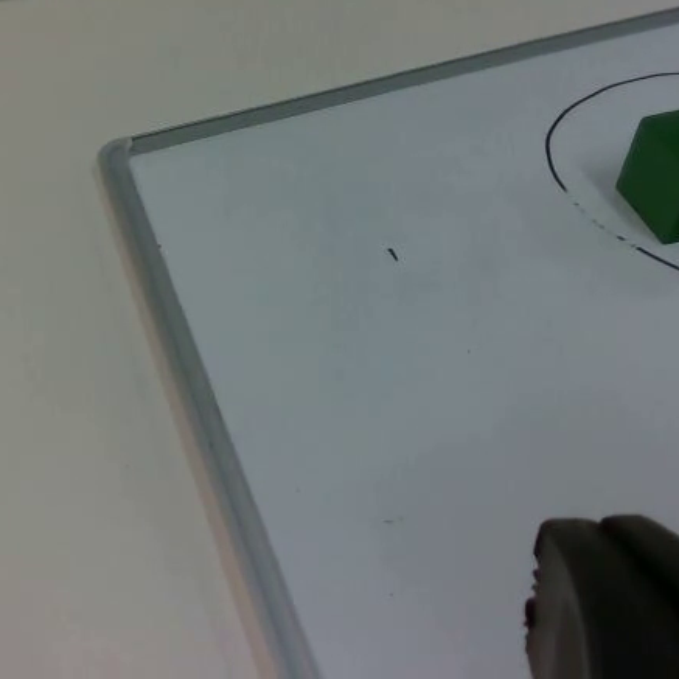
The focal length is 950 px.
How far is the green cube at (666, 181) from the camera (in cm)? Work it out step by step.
Physical size ≈ 6.7 cm
Edges: (666, 114), (666, 243)
Apparent size = 243 - 114 = 129 px
Distance = focal length · physical size / apparent size = 950 · 6.7 / 129 = 49.3 cm
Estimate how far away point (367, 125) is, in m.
0.59
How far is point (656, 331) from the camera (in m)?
0.48
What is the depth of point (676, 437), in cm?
43.6
